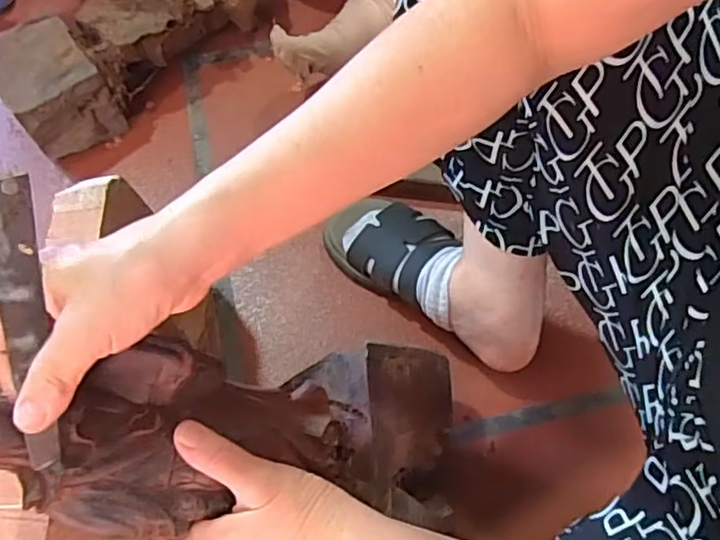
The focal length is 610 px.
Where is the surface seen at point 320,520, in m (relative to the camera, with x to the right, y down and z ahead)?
(-0.023, 0.143, 0.354)

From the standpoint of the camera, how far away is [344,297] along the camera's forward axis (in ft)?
2.115

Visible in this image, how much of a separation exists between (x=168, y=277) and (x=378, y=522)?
191 millimetres

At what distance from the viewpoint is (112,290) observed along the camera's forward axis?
0.269m

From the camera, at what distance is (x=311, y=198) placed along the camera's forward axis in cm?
30.4

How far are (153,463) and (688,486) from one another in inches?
12.00

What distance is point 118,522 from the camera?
1.077 ft

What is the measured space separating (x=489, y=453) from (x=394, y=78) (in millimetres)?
402

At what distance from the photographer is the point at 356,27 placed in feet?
2.188

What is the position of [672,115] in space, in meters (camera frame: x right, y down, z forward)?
(0.179, -0.089, 0.351)

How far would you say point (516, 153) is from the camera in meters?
0.427

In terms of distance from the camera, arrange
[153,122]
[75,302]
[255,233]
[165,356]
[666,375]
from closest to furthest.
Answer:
[75,302], [255,233], [165,356], [666,375], [153,122]

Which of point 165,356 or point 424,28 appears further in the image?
point 165,356

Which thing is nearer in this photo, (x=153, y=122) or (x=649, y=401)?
(x=649, y=401)

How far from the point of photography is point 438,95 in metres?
0.298

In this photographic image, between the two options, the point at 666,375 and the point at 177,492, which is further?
the point at 666,375

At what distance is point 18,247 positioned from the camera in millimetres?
273

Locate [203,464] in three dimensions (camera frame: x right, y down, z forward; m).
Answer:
(-0.088, 0.109, 0.347)

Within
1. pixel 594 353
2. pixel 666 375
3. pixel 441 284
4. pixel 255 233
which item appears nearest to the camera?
pixel 255 233

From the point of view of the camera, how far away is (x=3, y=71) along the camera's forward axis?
641 mm

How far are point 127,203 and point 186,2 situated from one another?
35.1 cm

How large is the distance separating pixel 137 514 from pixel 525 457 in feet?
1.211

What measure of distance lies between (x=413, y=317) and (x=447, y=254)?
9.9cm
